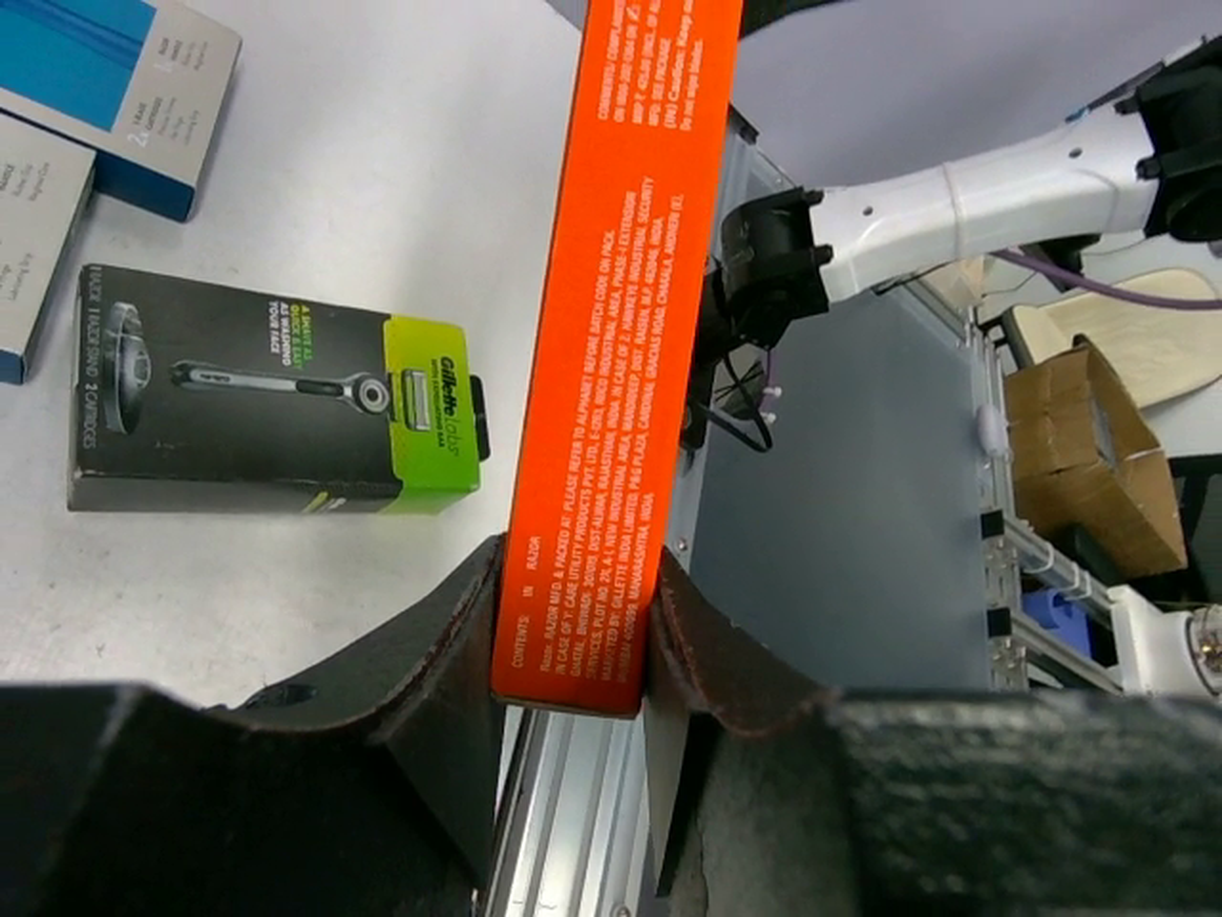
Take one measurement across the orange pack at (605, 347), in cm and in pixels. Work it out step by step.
Real size ~ 2.3 cm
Edges: (539, 337), (688, 360)
Size in pixels = sqrt((688 - 539)**2 + (360 - 337)**2) = 151 px
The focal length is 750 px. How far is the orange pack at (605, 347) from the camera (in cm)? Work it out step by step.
Depth = focal length * real size / size in pixels = 750 * 2.3 / 151 = 11.4 cm
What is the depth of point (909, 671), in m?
0.685
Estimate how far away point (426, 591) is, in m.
0.425
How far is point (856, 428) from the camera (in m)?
0.752
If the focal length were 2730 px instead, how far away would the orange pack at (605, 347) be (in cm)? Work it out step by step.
Depth = focal length * real size / size in pixels = 2730 * 2.3 / 151 = 41.6 cm
